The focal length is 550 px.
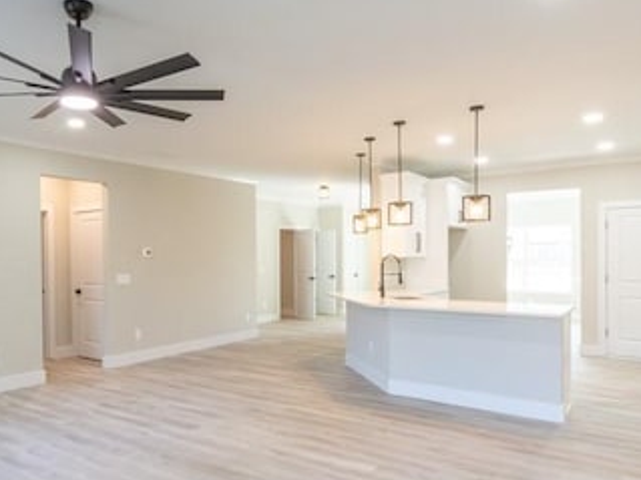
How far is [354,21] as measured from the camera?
317 cm

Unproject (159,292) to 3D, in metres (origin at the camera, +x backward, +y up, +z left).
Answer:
(-7.38, -0.74, 2.28)

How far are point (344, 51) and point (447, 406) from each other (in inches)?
131

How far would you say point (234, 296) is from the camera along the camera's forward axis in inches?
349

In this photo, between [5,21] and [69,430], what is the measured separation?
3.12 m

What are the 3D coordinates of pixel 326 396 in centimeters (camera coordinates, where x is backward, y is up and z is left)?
(-550, -157, -2)

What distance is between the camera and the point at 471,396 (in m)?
5.29

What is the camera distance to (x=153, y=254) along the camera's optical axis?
7.28 metres

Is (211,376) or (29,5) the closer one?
(29,5)

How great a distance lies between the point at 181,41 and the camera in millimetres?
3287

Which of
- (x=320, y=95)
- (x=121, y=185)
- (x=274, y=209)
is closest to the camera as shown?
(x=320, y=95)

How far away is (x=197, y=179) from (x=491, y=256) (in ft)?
15.5

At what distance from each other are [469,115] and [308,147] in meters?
1.87

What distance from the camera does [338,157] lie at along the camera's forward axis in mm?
7235

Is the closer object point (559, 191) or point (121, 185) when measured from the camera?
point (121, 185)

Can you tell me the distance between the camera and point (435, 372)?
5.49 metres

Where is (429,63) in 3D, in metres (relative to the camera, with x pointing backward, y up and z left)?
(-3.94, 1.18, -0.68)

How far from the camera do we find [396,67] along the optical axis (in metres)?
3.98

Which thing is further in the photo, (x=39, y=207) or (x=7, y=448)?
(x=39, y=207)

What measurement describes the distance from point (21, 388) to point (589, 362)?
22.8 ft

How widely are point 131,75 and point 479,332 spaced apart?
12.6 feet

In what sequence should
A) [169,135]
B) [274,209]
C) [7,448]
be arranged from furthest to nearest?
[274,209] → [169,135] → [7,448]

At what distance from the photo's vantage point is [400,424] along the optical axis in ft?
15.3
